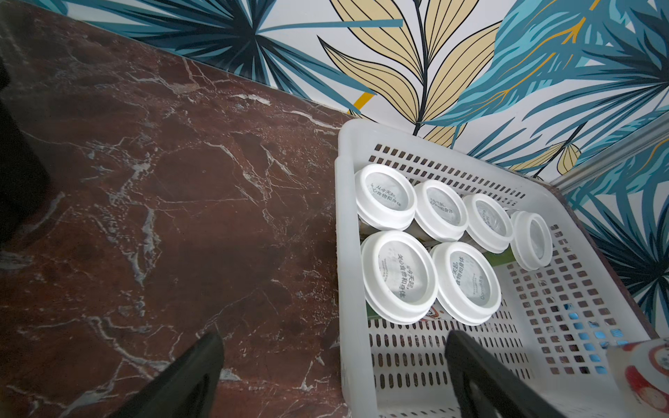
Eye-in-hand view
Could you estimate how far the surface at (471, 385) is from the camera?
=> ~3.1 in
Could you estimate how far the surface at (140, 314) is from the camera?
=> ~7.1 in
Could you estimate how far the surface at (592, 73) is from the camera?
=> ~17.6 in
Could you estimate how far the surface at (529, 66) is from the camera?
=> ~16.8 in
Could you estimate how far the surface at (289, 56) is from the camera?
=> ~14.9 in
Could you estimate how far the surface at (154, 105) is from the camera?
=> ~11.0 in
